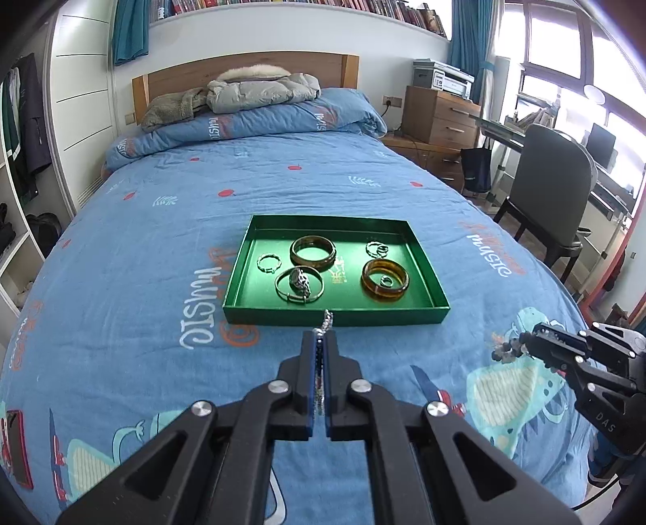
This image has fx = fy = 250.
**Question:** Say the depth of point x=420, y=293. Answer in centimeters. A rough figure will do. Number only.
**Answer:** 36

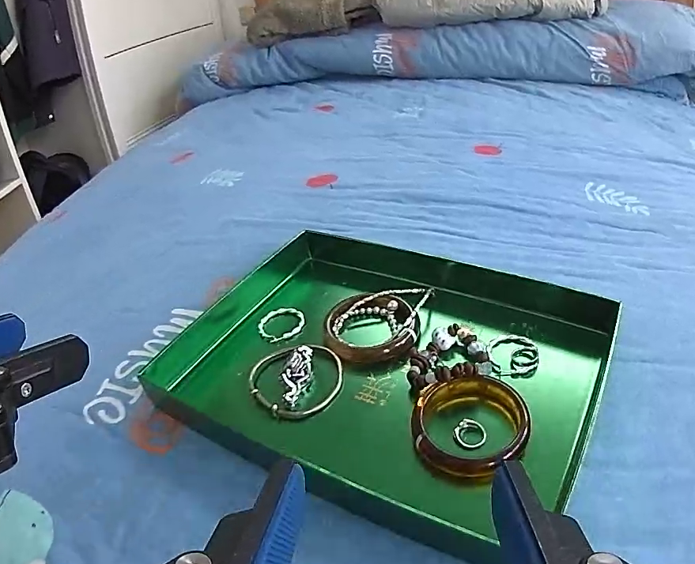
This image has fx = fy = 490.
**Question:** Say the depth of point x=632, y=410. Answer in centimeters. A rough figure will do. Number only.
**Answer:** 28

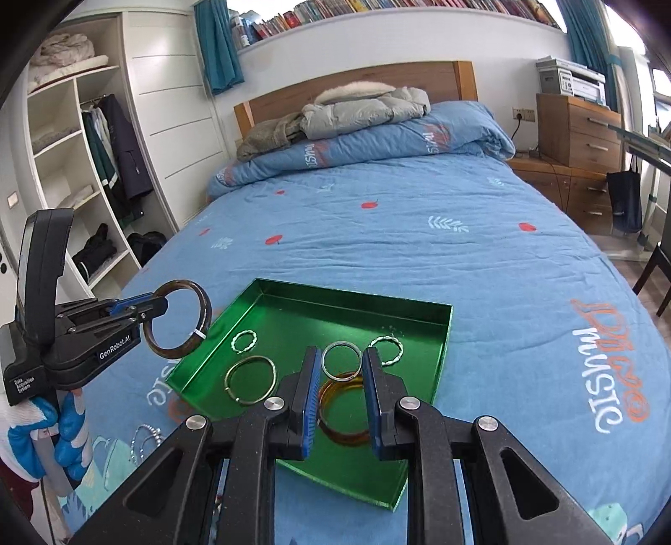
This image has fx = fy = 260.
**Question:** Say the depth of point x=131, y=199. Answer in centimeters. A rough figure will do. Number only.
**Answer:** 102

